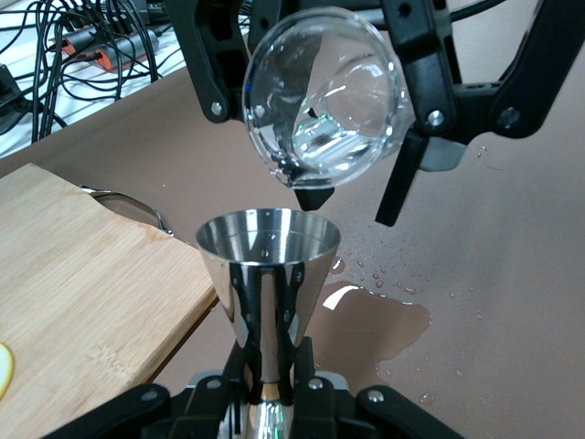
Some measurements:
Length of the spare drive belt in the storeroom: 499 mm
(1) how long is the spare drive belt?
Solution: 499 mm
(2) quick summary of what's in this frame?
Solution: Black robot grippers hold a clear glass tilted over a shiny metal jigger, with spilled liquid and a wooden board nearby.
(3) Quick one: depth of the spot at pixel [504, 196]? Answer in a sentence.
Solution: The estimated depth of the spot at pixel [504, 196] from the camera is 13.6 inches.
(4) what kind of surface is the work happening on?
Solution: It's a smooth brownish tabletop.
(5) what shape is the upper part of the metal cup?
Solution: a cone, wider at the top
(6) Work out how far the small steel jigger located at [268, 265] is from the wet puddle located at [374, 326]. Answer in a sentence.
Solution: A straight line from the small steel jigger located at [268, 265] to the wet puddle located at [374, 326] would be 6.9 inches long.
